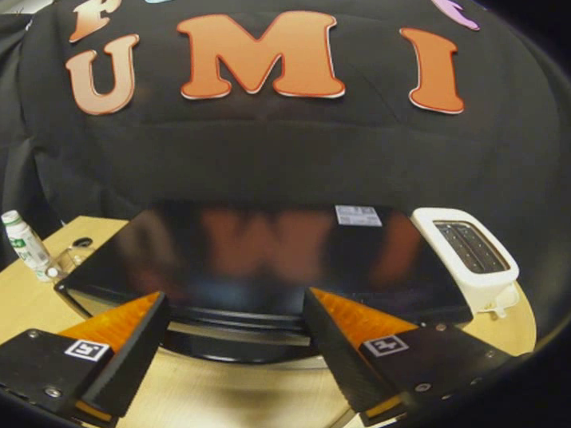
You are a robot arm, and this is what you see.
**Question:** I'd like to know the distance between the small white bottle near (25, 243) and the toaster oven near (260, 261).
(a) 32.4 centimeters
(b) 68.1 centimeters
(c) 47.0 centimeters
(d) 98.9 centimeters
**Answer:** c

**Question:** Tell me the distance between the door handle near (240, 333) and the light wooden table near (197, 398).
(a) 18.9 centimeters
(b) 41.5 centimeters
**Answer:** a

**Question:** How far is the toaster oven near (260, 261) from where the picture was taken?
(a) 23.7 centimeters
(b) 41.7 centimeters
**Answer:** a

